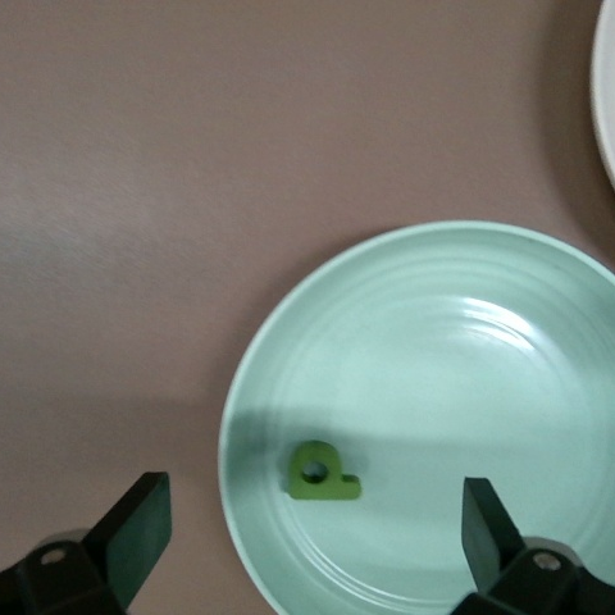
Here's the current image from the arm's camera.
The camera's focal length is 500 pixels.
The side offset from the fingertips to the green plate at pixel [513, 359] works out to eight centimetres right.
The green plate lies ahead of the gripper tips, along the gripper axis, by six centimetres.
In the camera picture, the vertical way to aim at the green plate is up.
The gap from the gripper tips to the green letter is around six centimetres.
